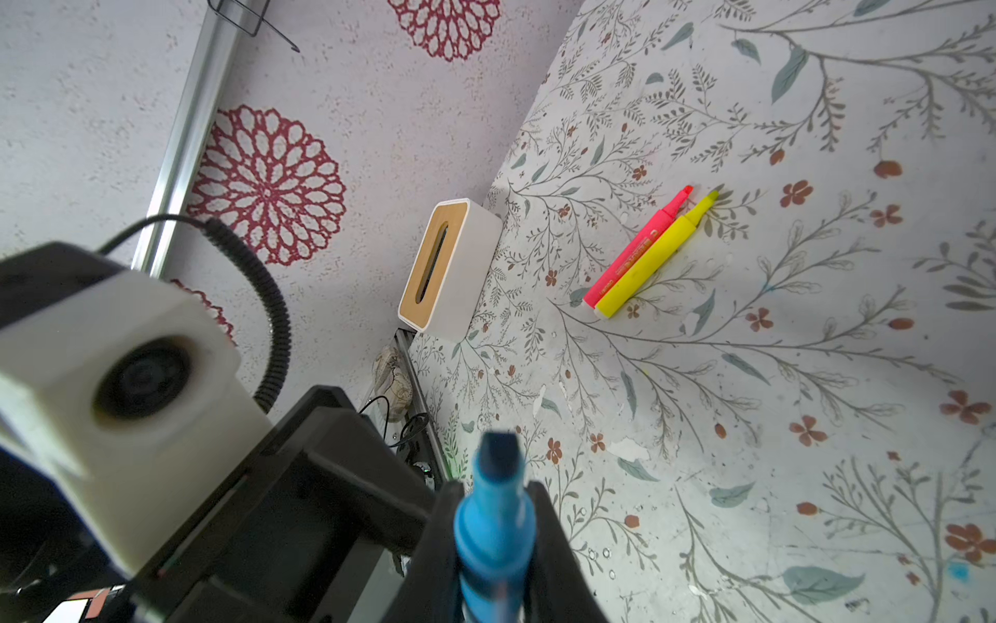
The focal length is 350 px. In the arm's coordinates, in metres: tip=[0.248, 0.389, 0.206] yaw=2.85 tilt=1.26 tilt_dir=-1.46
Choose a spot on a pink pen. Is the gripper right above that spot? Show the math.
Pink pen: at (636, 248)
Going straight down, the gripper lands at: (751, 526)
Gap right in the image ≈ -0.007 m
Gap up in the image ≈ 0.184 m
Image right, in the arm's axes = (cos(yaw), sin(yaw)) = (cos(2.85), sin(2.85)) = (-0.958, 0.287)
Image up, in the arm's axes = (-sin(yaw), cos(yaw)) = (-0.287, -0.958)
Move = gap right * image right + gap up * image up = -0.007 * (-0.958, 0.287) + 0.184 * (-0.287, -0.958) = (-0.046, -0.178) m
Goal = tip + move = (0.248, 0.389) + (-0.046, -0.178) = (0.202, 0.211) m
Distance to move = sqrt((-0.046)^2 + (-0.178)^2) = 0.184 m
Lined up (within 0.02 m)? 0.184 >= 0.02, so no
